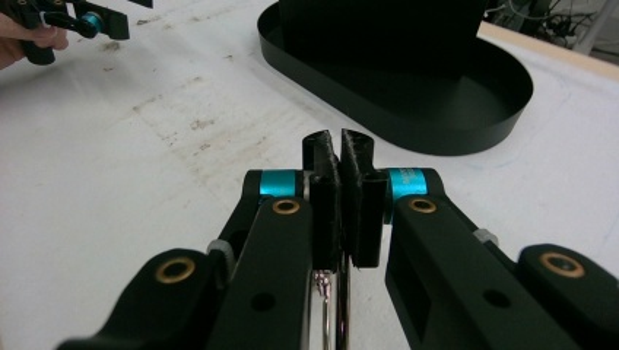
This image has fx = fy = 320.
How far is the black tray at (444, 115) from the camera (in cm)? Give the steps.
Actual size ≈ 24.6 cm
Edge pixels: (268, 64), (523, 108)
Size in the image = sqrt((523 - 268)^2 + (108 - 64)^2) = 259 px
Depth = focal length * actual size / size in the image = 320 * 24.6 / 259 = 30.4 cm
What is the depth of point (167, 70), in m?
0.35
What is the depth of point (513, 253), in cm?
20.0
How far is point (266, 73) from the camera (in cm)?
33.8
